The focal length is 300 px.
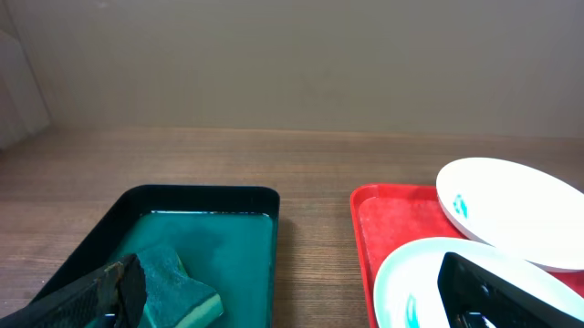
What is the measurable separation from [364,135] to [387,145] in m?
0.058

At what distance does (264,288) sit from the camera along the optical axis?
281 mm

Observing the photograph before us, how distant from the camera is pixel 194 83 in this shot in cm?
58.3

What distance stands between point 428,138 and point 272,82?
33.1cm

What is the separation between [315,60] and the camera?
0.549m

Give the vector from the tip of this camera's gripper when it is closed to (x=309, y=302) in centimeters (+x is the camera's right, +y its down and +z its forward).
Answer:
(1.6, 9.3, 17.8)

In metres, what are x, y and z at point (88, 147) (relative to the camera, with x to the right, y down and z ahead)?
(-0.378, -0.033, 0.543)

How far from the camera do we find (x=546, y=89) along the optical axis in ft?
1.827

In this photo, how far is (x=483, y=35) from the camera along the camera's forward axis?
1.685ft

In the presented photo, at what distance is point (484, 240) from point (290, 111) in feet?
1.337

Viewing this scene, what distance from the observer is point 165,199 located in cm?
36.9

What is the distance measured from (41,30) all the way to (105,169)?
311mm

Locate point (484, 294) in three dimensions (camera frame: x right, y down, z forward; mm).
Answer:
(48, 33, 74)

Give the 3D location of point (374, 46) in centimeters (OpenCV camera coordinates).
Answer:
(14.6, -21.4, 53.1)

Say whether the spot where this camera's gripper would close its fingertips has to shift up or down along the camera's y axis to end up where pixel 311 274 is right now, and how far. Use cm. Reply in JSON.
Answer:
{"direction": "down", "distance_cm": 7.8}

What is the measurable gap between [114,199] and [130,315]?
375 mm

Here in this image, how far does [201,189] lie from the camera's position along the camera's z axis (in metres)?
0.362

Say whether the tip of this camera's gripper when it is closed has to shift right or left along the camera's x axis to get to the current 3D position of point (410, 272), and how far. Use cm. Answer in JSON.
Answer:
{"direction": "right", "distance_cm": 11.6}

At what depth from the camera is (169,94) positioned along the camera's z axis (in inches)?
23.47

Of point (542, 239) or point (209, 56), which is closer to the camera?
point (542, 239)

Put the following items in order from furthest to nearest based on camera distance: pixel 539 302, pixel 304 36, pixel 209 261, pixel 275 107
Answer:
pixel 275 107
pixel 304 36
pixel 209 261
pixel 539 302

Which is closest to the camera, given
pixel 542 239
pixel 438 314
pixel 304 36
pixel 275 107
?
pixel 438 314

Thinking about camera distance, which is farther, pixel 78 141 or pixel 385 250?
pixel 78 141

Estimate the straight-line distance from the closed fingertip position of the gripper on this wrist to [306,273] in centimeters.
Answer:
22.0

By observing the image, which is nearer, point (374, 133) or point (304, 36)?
point (304, 36)

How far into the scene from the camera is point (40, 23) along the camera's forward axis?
536mm

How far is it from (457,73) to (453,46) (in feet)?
0.168
